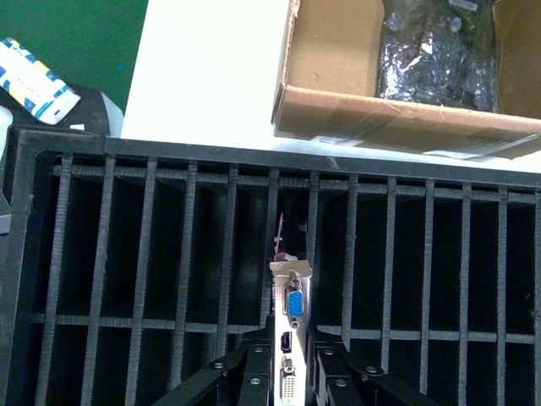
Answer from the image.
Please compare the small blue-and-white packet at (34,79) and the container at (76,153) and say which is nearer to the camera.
It's the container.
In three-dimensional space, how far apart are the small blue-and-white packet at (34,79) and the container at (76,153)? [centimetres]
Around 69.5 cm.
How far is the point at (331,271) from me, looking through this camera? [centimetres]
About 37.4 cm from the camera.
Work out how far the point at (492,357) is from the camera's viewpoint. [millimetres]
Looks like 323 mm.
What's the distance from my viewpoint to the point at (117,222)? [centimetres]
Estimated at 32.3 cm.
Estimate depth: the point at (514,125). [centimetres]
Somewhere near 31.0 cm.
